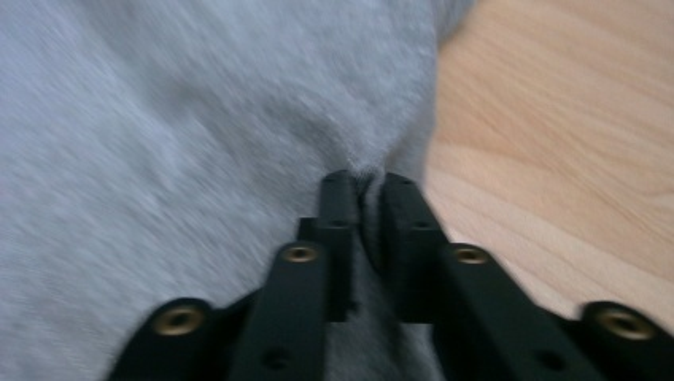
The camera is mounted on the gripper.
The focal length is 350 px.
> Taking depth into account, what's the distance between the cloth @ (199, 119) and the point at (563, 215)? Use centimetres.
About 13.6 centimetres
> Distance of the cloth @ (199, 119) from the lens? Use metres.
About 0.115 metres
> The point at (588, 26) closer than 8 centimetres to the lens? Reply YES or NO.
NO
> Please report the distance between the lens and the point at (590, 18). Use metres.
About 0.181 metres
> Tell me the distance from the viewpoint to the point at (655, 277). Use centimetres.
About 11.9 centimetres
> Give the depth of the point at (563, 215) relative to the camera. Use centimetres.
About 12.9 centimetres
